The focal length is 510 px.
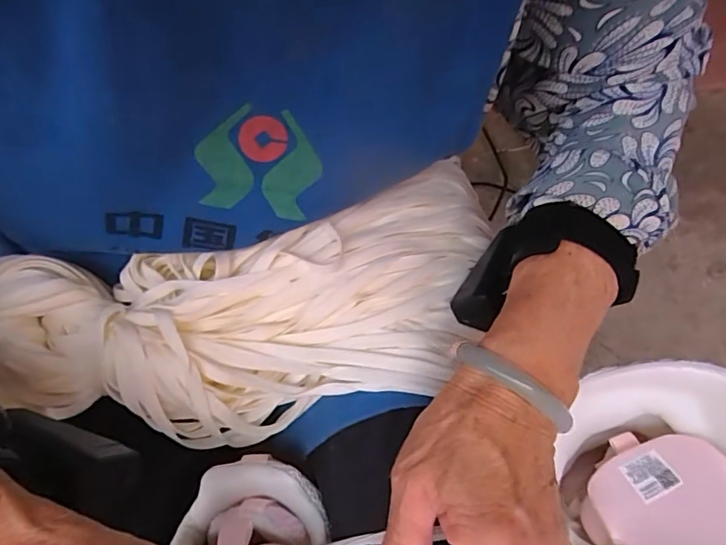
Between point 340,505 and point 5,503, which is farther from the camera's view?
point 340,505

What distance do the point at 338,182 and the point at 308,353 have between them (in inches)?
3.94

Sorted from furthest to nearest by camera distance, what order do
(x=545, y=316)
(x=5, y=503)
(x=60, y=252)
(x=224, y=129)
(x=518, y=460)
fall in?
(x=60, y=252) → (x=224, y=129) → (x=545, y=316) → (x=518, y=460) → (x=5, y=503)

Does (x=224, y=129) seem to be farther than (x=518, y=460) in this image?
Yes

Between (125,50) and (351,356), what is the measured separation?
18.4 centimetres

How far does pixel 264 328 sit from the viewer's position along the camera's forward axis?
11.89 inches

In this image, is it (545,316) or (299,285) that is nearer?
(545,316)

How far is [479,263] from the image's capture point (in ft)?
1.080

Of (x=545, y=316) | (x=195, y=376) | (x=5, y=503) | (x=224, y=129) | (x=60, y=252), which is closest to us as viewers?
(x=5, y=503)

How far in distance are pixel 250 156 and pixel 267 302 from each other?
0.276 ft

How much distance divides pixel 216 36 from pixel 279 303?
0.144 meters

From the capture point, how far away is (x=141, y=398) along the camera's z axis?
0.966 ft

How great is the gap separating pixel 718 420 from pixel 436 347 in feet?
0.563

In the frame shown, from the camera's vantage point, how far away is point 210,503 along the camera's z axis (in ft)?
0.941

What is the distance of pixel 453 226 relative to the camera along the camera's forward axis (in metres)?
0.344

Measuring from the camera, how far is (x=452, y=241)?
33.8cm

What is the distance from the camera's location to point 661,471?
0.981ft

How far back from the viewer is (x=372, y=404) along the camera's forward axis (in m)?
0.290

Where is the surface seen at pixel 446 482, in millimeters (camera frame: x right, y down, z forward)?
(34, 86, 208)

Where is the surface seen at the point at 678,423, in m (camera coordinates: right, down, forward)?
(0.198, 0.095, 0.314)

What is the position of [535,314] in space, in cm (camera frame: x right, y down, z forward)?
(8.1, 2.0, 23.8)

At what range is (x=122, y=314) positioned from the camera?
30.6 centimetres

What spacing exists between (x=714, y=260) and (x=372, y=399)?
2.496ft
